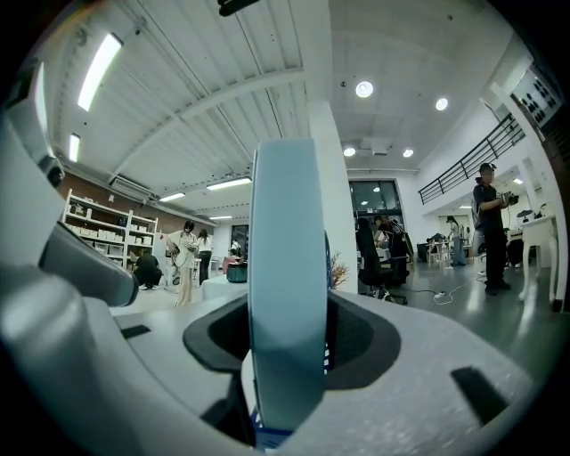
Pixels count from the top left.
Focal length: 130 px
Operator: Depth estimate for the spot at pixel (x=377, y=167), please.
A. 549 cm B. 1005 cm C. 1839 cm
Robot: A.
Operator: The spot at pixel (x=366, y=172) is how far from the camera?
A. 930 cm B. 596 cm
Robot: B.
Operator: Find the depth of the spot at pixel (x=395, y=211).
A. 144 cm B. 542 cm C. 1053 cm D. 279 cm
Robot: B.
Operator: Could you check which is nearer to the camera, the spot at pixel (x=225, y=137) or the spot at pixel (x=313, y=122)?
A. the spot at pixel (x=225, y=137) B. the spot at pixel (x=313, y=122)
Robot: B.
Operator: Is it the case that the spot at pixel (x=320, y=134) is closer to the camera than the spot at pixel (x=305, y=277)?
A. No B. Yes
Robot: A.
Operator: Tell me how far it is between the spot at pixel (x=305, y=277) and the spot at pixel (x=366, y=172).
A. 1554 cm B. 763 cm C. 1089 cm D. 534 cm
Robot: B.
